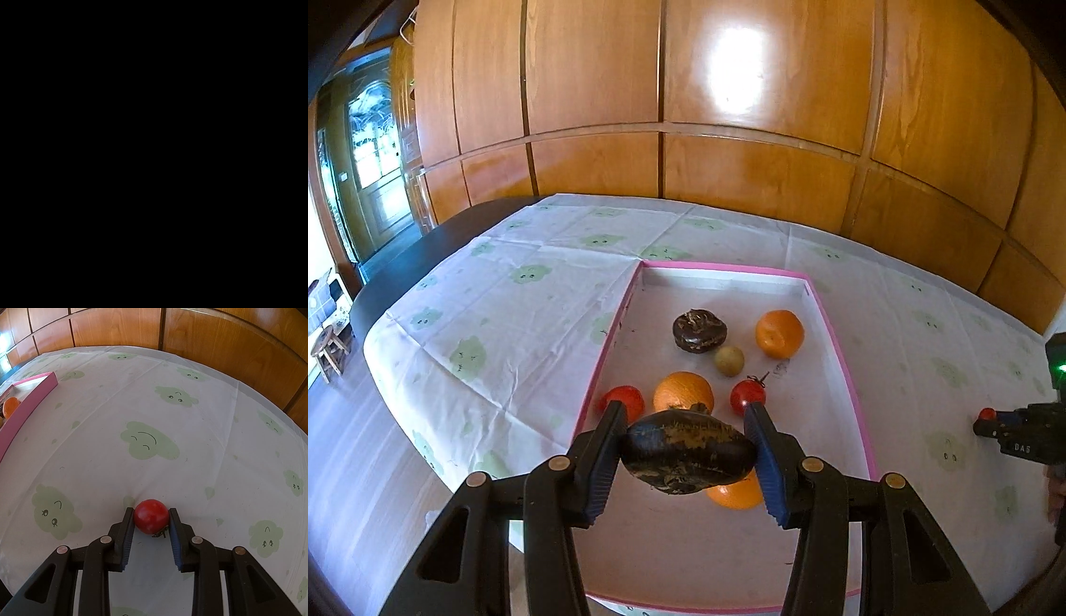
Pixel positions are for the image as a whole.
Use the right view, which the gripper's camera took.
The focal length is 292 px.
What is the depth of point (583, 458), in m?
0.077
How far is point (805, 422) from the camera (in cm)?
20.1
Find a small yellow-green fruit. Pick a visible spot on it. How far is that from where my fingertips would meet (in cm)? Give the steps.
Where the fingertips would meet: pixel (684, 406), depth: about 13.1 cm
Small yellow-green fruit: pixel (729, 362), depth: about 22.2 cm
Forward = object depth - fingertip depth = 22.2 - 13.1 = 9.1 cm
Right of the fingertips: about 3.5 cm
Down from the fingertips: about -1.0 cm
Distance = sqrt(forward^2 + right^2 + down^2) = sqrt(9.1^2 + 3.5^2 + (-1.0)^2) = 9.8 cm
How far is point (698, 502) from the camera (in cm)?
15.8
